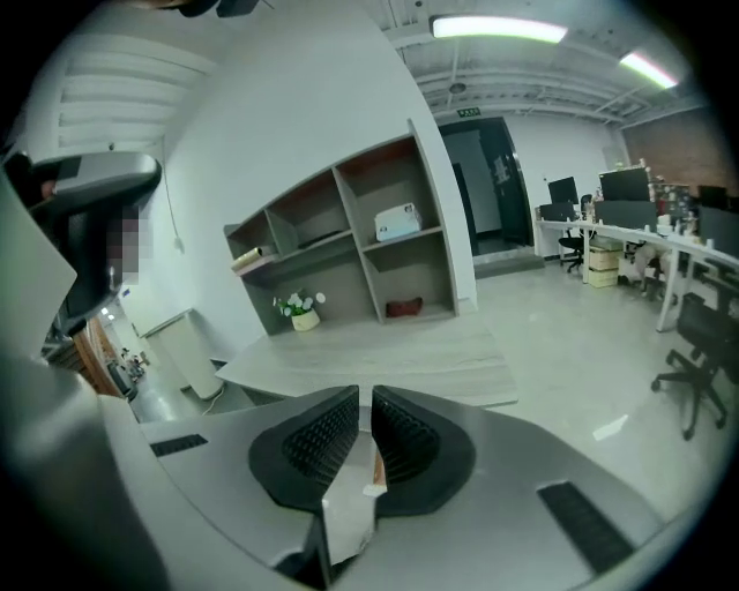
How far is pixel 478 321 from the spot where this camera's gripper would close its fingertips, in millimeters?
446

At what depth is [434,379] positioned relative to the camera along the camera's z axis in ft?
1.02

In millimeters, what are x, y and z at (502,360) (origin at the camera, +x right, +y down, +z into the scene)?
(268, 123, 283)

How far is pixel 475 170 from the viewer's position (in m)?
2.44

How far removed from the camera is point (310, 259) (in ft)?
2.27

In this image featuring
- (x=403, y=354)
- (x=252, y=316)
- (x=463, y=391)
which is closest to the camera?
(x=463, y=391)

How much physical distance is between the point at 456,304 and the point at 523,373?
85.5 cm

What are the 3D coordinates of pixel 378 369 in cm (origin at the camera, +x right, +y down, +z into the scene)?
(2.5, 16.7, 39.0)

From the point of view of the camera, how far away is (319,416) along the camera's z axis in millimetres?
70

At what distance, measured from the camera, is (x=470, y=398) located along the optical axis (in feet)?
0.80

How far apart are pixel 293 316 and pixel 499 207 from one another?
149.19 inches

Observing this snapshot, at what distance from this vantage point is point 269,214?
54.5 centimetres

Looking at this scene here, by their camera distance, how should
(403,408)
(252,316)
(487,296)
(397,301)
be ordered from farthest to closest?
(487,296) > (252,316) > (397,301) > (403,408)

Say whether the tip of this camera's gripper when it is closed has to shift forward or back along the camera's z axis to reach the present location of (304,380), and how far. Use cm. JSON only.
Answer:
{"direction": "forward", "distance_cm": 31.9}

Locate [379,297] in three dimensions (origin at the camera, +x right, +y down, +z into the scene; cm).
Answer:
(3.9, -0.5, 57.8)

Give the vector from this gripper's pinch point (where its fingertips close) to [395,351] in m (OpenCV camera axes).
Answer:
(0.079, 0.083, 0.329)

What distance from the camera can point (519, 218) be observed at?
2.25 m

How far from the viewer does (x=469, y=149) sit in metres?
2.31

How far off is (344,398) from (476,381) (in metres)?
0.29

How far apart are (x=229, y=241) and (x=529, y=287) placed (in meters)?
2.70

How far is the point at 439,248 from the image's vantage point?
0.54 metres

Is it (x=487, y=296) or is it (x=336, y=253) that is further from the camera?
(x=487, y=296)

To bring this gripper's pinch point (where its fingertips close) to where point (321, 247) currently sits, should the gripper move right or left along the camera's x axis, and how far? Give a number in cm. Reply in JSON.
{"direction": "left", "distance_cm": 17.3}

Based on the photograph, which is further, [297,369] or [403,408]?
[297,369]

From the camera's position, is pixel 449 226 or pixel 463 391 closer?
pixel 463 391

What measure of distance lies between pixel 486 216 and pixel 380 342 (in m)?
3.54

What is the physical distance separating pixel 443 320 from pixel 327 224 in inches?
20.71
